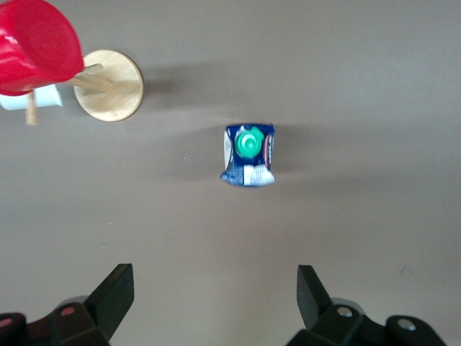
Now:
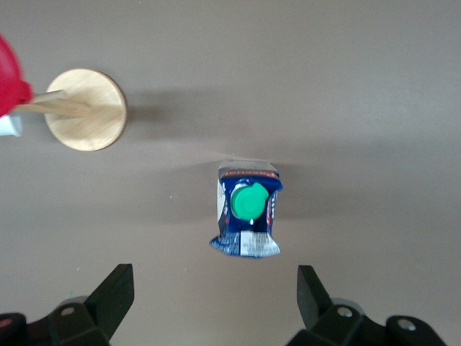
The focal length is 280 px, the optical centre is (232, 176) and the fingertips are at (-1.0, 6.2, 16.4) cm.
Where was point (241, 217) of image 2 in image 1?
[243, 156]
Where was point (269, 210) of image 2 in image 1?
[266, 150]
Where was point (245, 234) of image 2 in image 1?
[247, 169]
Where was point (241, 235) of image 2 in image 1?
[244, 169]
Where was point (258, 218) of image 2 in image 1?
[257, 156]
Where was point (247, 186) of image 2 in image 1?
[247, 130]
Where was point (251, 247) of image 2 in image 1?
[252, 179]
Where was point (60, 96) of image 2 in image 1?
[92, 71]
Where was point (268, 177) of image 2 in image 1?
[263, 125]
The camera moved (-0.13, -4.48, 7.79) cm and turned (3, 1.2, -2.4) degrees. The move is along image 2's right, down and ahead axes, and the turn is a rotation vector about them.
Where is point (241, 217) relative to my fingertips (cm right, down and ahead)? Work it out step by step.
In image 1: (243, 156)
Lens distortion: small
Without the rotation = (243, 156) rotated by (-3, -1.2, 2.4) degrees = (238, 171)
Disparity in y = 171 - 217 = -46 px
Pixels from centre = 171 - 176 = -5 px
Depth = (focal length * move down - pixels from centre * move ahead) / disparity = (280 * (-4.48) - (-5) * 7.79) / (-46) = (-1254.4 - (-38.95)) / (-46) = -1215.45 / (-46) = 26.4 cm
Right of the camera = (x - centre x) * depth / focal length = (241 - 232) * 26.4 / 280 = 0.8 cm
Down from the camera = (y - centre y) * depth / focal length = (217 - 176) * 26.4 / 280 = 3.9 cm
From the fingertips = (right, down, depth) - fingertips = (0.8, 3.9, 26.4) - (-1.0, 6.2, 16.4) = (1.8, -2.3, 10.0) cm
If I closed now, would that point be between the fingertips? no
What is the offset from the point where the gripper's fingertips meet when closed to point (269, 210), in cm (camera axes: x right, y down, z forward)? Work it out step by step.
In image 1: (266, 150)
Lens distortion: small
Without the rotation = (266, 150) rotated by (-3, -1.2, 2.4) degrees = (261, 166)
Disparity in y = 166 - 210 = -44 px
Pixels from centre = 166 - 176 = -10 px
Depth = (focal length * move down - pixels from centre * move ahead) / disparity = (280 * (-4.48) - (-10) * 7.79) / (-44) = (-1254.4 - (-77.9)) / (-44) = -1176.5 / (-44) = 26.7 cm
Right of the camera = (x - centre x) * depth / focal length = (269 - 232) * 26.7 / 280 = 3.5 cm
Down from the camera = (y - centre y) * depth / focal length = (210 - 176) * 26.7 / 280 = 3.2 cm
From the fingertips = (right, down, depth) - fingertips = (3.5, 3.2, 26.7) - (-1.0, 6.2, 16.4) = (4.5, -3.0, 10.3) cm
If I closed now, would that point be between the fingertips? no
